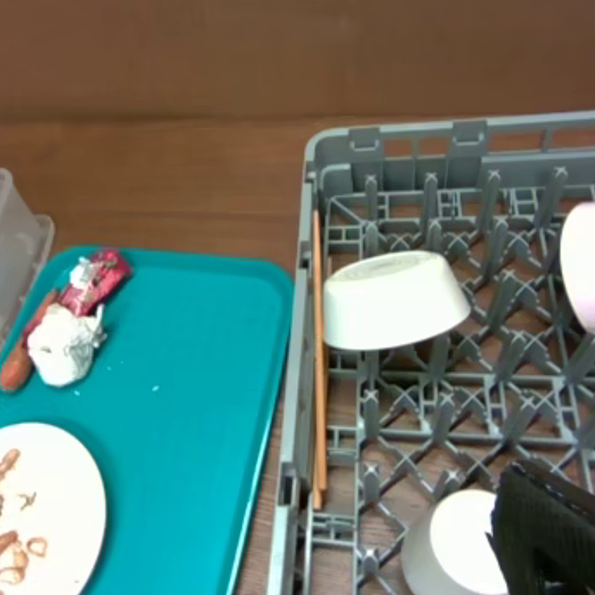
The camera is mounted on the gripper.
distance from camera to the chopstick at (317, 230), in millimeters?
504 millimeters
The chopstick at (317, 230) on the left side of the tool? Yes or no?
no
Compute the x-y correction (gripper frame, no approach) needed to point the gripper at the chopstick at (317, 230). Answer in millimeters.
right by 80 millimeters, then down by 96 millimeters
